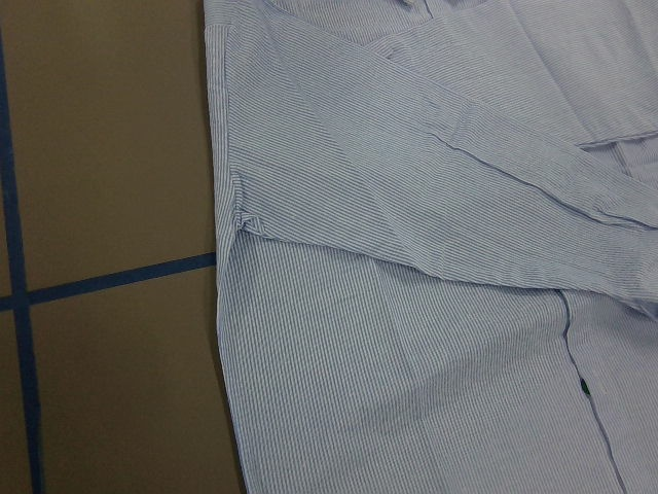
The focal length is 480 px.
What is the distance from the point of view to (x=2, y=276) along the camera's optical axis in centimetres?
32.5

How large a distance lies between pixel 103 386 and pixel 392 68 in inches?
13.88

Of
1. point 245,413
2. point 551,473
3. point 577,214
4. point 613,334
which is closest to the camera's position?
point 245,413

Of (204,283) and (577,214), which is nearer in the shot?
(204,283)

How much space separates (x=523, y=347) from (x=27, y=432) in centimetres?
34.9

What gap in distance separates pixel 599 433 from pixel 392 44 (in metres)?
0.372

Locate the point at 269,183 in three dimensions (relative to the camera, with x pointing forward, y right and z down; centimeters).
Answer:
(38.0, -4.7, -5.3)

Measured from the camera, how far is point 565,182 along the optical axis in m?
0.428

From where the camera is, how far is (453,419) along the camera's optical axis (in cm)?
34.5

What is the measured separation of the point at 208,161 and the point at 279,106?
80mm

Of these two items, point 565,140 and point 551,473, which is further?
point 565,140

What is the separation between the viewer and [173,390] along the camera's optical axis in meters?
0.320

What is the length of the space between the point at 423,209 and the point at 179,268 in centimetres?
19.8

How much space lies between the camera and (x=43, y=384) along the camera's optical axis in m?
0.308

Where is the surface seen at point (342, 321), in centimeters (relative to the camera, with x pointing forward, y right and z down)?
(35.3, 1.0, 5.3)

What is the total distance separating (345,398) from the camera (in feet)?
1.094

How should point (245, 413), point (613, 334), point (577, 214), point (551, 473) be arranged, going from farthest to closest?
point (577, 214) → point (613, 334) → point (551, 473) → point (245, 413)

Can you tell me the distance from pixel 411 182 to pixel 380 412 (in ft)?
0.609

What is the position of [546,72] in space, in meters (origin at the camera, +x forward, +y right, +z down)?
(0.470, 0.214, -0.174)

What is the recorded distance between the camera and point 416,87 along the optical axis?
43.8 centimetres

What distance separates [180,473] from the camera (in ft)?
1.000

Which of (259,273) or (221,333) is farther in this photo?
(259,273)

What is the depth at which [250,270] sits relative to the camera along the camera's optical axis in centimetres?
35.5
